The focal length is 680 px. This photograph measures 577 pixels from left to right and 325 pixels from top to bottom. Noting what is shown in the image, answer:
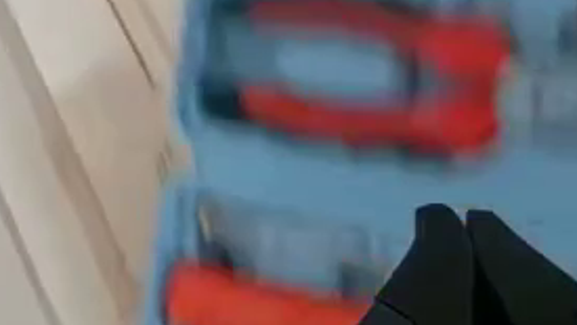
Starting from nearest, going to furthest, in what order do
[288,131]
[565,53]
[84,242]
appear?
[565,53] < [288,131] < [84,242]

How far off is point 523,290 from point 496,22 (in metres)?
0.149

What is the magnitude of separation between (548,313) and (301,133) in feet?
0.563

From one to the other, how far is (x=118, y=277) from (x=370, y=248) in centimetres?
11.9

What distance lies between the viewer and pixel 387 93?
220 millimetres

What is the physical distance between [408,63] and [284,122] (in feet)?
0.161

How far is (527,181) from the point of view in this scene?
0.673 ft

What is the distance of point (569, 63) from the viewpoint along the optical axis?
198mm

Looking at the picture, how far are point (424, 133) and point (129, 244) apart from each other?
14.0 centimetres

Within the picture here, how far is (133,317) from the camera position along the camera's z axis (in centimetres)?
29.6

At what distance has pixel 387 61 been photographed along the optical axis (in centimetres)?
22.0

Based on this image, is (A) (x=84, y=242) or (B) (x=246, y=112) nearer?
(B) (x=246, y=112)

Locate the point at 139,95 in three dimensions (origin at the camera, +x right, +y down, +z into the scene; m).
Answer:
(-0.059, -0.028, 0.290)

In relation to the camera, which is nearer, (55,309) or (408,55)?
(408,55)

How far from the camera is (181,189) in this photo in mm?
263

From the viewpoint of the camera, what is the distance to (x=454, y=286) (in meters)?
0.077

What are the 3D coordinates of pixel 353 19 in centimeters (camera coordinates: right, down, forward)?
(2.2, -4.8, 22.6)

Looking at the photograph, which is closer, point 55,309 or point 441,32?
point 441,32

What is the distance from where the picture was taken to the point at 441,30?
0.698 ft

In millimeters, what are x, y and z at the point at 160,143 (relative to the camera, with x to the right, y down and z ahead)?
(-50, -8, 287)

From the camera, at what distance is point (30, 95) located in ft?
1.033

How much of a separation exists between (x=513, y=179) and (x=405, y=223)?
3.8cm

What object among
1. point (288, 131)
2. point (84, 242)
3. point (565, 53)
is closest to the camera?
point (565, 53)
